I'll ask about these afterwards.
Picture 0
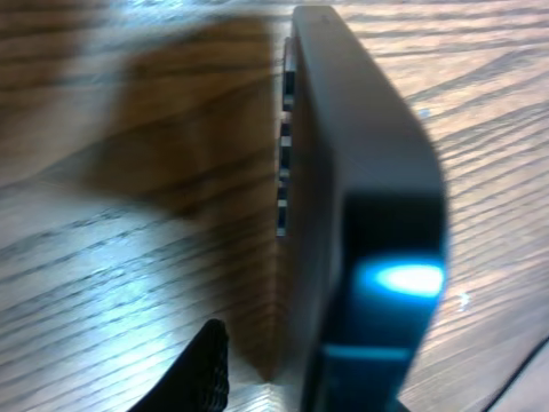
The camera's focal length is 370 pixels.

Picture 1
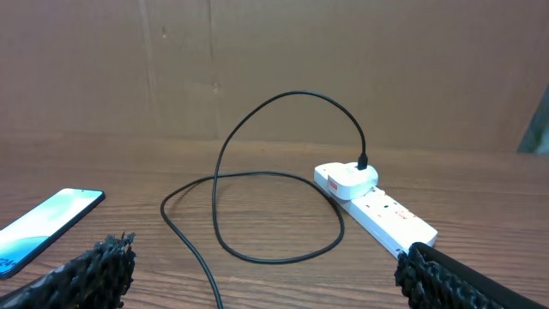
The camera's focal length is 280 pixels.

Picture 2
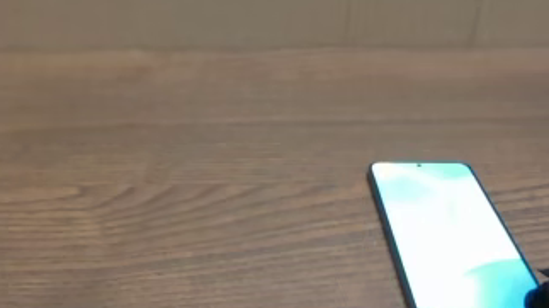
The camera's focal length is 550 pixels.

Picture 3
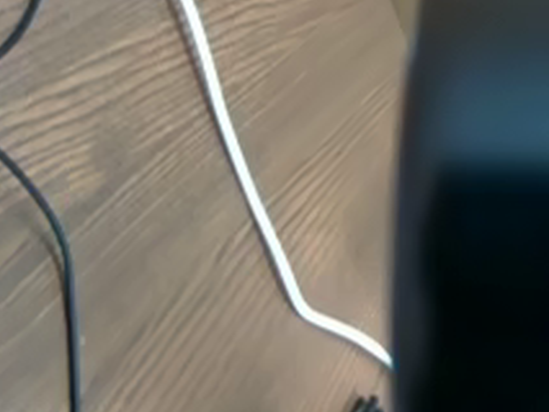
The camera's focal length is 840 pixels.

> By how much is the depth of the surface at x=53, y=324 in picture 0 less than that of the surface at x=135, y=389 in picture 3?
17.7 in.
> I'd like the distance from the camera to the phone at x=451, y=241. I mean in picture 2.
About 13.9 in.
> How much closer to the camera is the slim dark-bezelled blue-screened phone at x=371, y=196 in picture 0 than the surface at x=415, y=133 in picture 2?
17.3 in.
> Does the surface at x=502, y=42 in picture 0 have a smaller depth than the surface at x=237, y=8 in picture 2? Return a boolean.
True
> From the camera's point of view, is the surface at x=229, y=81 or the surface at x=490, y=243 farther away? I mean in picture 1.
The surface at x=229, y=81.
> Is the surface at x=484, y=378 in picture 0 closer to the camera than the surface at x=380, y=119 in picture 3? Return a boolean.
True
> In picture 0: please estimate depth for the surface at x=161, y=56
About 3.4 in.
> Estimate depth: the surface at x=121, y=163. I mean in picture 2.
About 16.4 in.
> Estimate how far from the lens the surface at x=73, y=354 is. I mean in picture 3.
About 20.6 in.
